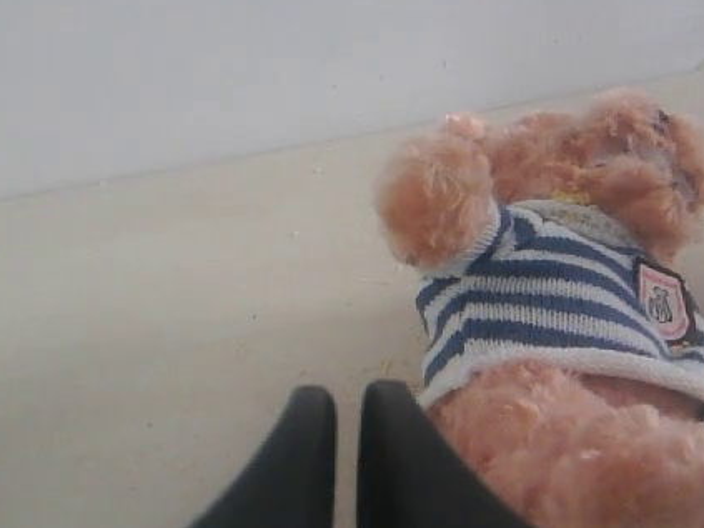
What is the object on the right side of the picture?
A stuffed toy
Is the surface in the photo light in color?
Yes, the surface is a pale cream color.
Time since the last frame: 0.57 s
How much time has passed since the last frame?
0.57 s have passed since the last frame.
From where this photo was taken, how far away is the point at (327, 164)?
66.4 centimetres
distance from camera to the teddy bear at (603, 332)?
31.1 centimetres
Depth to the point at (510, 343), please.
30.4 centimetres
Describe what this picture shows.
A fuzzy pinkish-brown stuffed toy in a blue and white striped knit top lies on a pale surface, with two dark gripper fingers in front of it.
